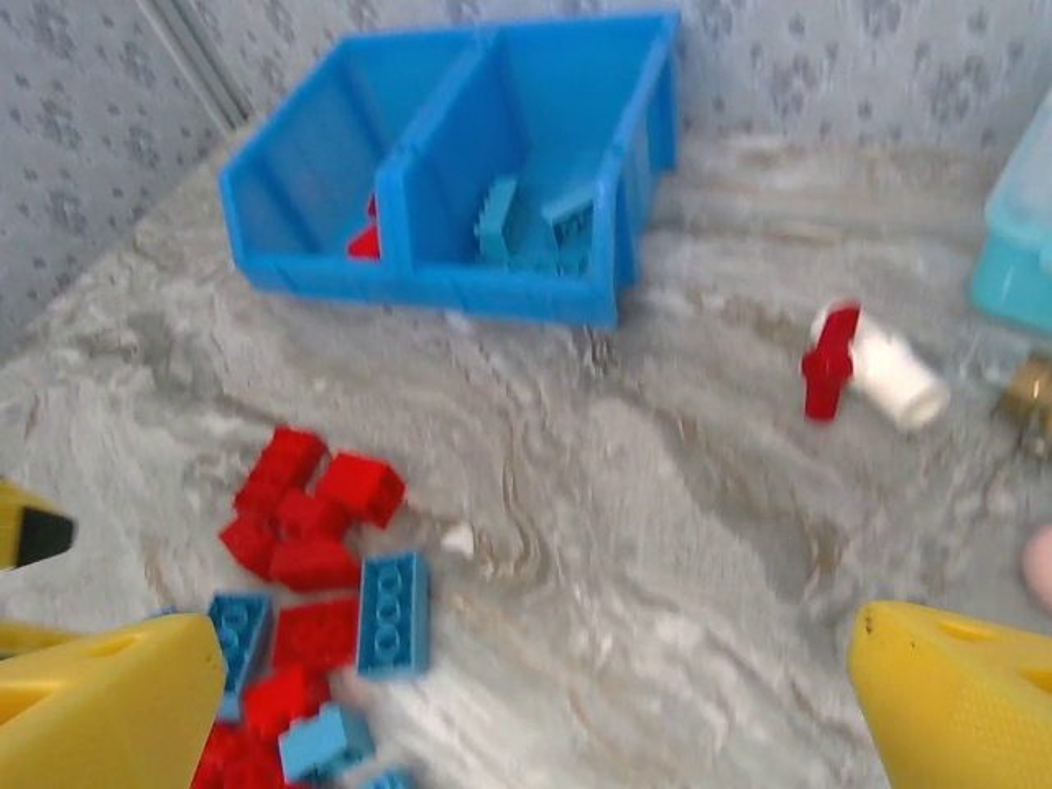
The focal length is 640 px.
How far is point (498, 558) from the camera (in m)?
0.367
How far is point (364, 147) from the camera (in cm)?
60.4
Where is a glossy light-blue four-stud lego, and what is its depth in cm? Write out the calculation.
Position in the image: (242, 617)
Endpoints: (239, 594), (239, 719)
Span in the image = 719 - 594 = 125 px
True span ≈ 6.6 cm
Distance = focal length · true span / span in the image = 640 · 6.6 / 125 = 33.8 cm
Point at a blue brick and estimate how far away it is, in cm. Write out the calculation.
Position in the image: (396, 617)
Endpoints: (392, 554), (392, 678)
Span in the image = 678 - 554 = 124 px
True span ≈ 6.6 cm
Distance = focal length · true span / span in the image = 640 · 6.6 / 124 = 34.1 cm
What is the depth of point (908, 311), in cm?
40.4
